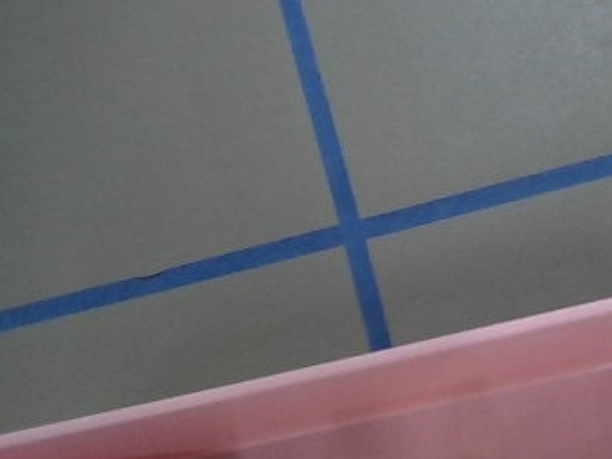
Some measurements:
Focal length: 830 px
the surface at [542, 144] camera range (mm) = 373
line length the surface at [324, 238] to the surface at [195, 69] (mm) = 108
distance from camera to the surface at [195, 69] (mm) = 414
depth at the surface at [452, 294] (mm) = 360
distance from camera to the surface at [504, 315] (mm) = 353
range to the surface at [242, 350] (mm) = 369
